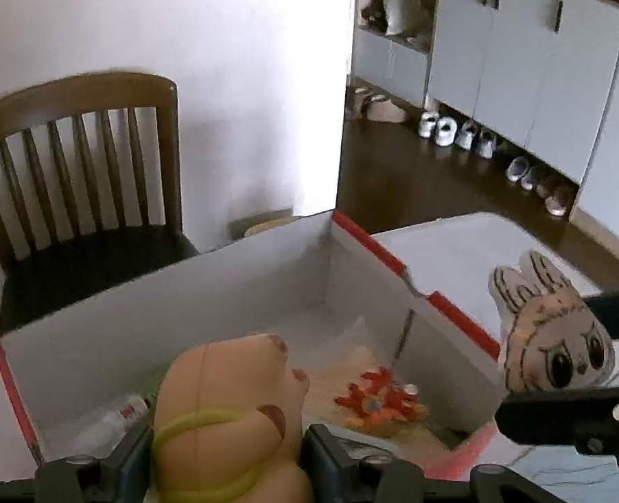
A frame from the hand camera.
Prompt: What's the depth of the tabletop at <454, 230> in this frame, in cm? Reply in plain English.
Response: Relative to the camera, the tabletop at <454, 230> sits at a depth of 60.6cm.

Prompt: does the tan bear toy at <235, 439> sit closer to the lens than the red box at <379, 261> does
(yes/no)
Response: yes

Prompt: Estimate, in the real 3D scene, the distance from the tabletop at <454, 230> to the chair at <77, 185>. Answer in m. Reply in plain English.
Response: Going straight from the tabletop at <454, 230> to the chair at <77, 185> covers 0.782m.

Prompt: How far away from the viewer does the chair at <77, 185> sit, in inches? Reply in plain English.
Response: The chair at <77, 185> is at a depth of 39.8in.

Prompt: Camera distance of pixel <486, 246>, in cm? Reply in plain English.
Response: Measured from the camera, pixel <486, 246> is 58.9cm away.

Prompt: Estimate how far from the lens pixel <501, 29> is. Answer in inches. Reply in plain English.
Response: In this image, the depth of pixel <501, 29> is roughly 80.1in.

